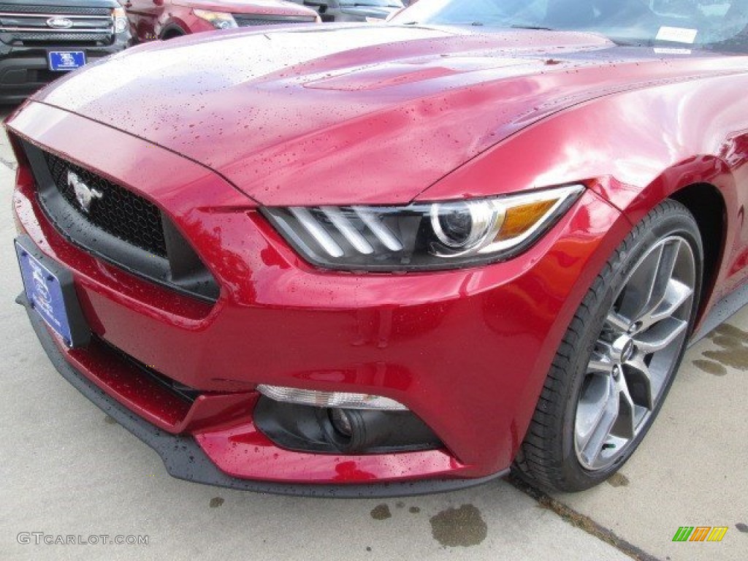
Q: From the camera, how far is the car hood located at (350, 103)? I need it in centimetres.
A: ~205.0cm
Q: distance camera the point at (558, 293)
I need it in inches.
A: ~74.7in
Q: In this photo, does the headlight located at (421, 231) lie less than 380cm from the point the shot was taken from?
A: yes
